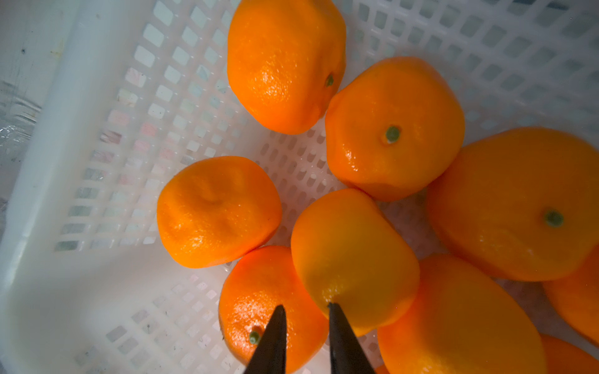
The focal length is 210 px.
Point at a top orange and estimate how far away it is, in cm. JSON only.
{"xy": [285, 55], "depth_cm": 10.4}
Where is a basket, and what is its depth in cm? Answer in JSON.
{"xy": [104, 308], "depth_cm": 13.0}
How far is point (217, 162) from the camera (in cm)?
12.7
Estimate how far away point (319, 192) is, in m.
0.17
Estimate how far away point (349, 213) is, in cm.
10.7
